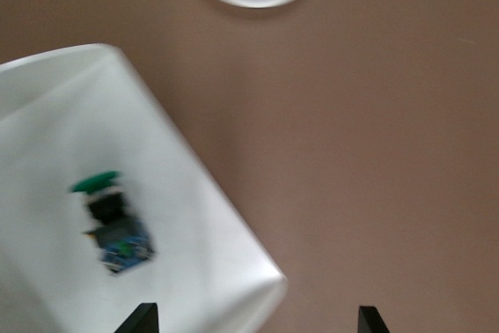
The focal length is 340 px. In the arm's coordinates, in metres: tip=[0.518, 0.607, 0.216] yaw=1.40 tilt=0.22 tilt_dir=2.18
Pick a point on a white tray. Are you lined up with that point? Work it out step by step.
White tray: pixel (53, 127)
Where the gripper would land: (244, 258)
Error right in the picture ≈ -0.163 m
Error up in the picture ≈ 0.120 m
Picture right, in the arm's axes = (cos(yaw), sin(yaw)) = (cos(1.40), sin(1.40)) = (0.170, 0.985)
Picture up, in the arm's axes = (-sin(yaw), cos(yaw)) = (-0.985, 0.170)
Move = error right × picture right + error up × picture up = -0.163 × (0.170, 0.985) + 0.120 × (-0.985, 0.170) = (-0.146, -0.140) m
Goal = tip + move = (0.518, 0.607) + (-0.146, -0.140) = (0.372, 0.467) m
Length of the move = √((-0.146)² + (-0.140)²) = 0.202 m
Lined up (within 0.02 m)? 0.202 ≥ 0.02, so no
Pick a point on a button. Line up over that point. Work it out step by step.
Button: pixel (110, 221)
Where the gripper would land: (244, 258)
Error right in the picture ≈ -0.115 m
Error up in the picture ≈ 0.039 m
Picture right, in the arm's axes = (cos(yaw), sin(yaw)) = (cos(1.40), sin(1.40)) = (0.170, 0.985)
Picture up, in the arm's axes = (-sin(yaw), cos(yaw)) = (-0.985, 0.170)
Move = error right × picture right + error up × picture up = -0.115 × (0.170, 0.985) + 0.039 × (-0.985, 0.170) = (-0.058, -0.107) m
Goal = tip + move = (0.518, 0.607) + (-0.058, -0.107) = (0.460, 0.500) m
Length of the move = √((-0.058)² + (-0.107)²) = 0.122 m
Lined up already (within 0.02 m)? 0.122 ≥ 0.02, so no
